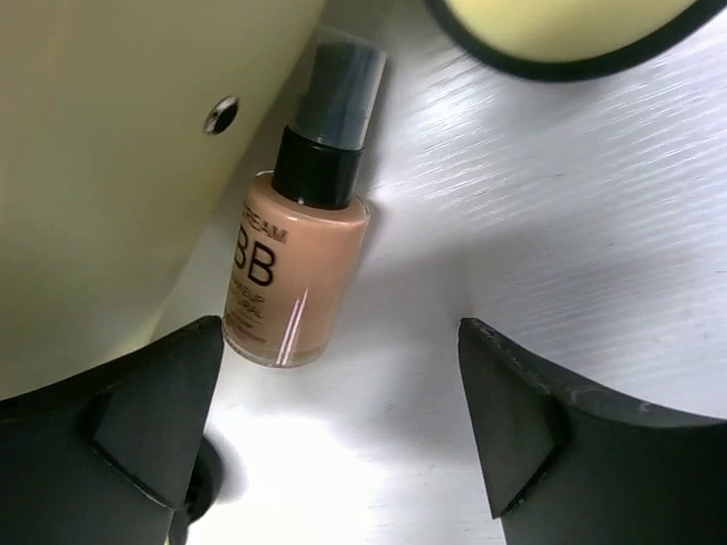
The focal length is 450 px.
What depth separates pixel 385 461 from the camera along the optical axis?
187 millimetres

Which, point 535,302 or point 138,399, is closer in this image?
point 138,399

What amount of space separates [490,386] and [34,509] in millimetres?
95

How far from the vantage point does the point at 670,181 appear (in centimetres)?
11.6

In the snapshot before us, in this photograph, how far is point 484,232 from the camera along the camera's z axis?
13.6cm

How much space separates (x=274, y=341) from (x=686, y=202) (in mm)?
118

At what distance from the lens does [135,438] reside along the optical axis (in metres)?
0.093

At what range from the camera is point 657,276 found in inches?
4.96

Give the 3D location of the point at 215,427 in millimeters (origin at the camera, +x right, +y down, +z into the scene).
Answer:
(-67, 72, 212)

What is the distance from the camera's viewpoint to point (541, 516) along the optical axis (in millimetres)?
82

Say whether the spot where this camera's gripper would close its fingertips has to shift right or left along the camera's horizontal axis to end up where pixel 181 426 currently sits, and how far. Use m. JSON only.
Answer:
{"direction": "left", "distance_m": 0.040}

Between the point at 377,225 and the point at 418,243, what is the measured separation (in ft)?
0.048

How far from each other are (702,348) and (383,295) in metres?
0.097

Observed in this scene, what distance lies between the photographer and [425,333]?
15.6cm

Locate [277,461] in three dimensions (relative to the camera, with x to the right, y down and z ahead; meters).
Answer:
(-0.036, 0.087, 0.208)

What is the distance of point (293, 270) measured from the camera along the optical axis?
0.119m

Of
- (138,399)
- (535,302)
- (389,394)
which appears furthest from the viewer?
(389,394)

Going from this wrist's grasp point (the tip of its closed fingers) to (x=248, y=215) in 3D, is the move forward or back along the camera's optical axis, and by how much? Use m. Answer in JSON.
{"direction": "back", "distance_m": 0.031}

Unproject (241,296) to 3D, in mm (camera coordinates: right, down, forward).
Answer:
(-32, 6, 127)

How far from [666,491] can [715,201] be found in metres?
0.095

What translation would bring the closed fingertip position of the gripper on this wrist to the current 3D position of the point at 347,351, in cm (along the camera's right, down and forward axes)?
(0.2, 1.2, 2.0)

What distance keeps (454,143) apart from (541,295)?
0.054 meters

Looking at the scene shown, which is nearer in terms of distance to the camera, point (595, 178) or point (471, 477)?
point (595, 178)

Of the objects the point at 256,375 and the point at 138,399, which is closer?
the point at 138,399

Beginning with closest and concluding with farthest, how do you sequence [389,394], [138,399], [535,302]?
[138,399], [535,302], [389,394]

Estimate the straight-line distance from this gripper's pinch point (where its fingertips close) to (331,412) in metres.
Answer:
0.054

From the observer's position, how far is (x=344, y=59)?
105mm
